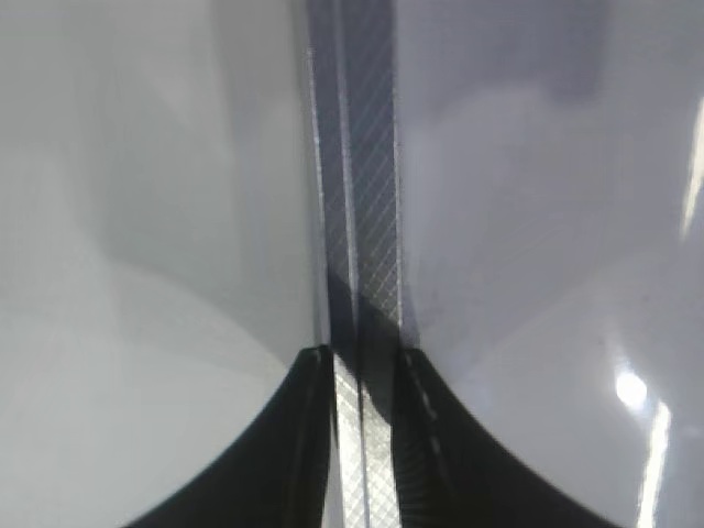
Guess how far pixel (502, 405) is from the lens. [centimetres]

13.4 cm.

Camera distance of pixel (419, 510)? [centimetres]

Close to 8.4 cm.

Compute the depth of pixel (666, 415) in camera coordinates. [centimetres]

The depth is 14.3 cm.

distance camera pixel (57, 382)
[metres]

About 0.119 m from the camera.

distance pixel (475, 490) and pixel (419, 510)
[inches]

I get 0.8 in.

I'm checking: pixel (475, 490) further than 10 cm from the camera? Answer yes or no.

No.

